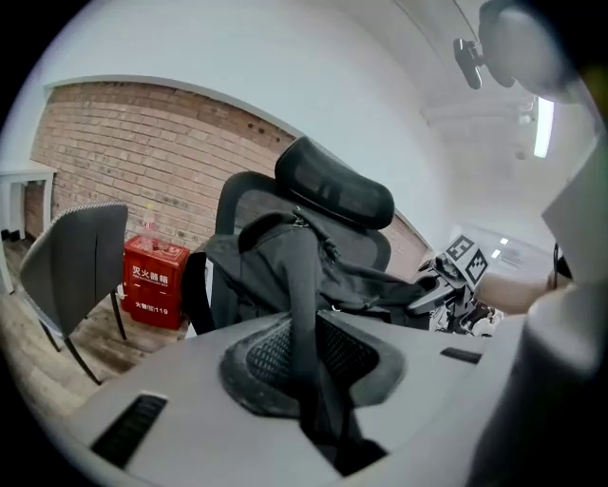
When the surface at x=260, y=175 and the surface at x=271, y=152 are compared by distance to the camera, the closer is the surface at x=260, y=175.
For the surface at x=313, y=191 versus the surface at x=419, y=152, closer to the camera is the surface at x=313, y=191.
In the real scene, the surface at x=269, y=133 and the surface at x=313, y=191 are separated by 71.7 centimeters, point to point.
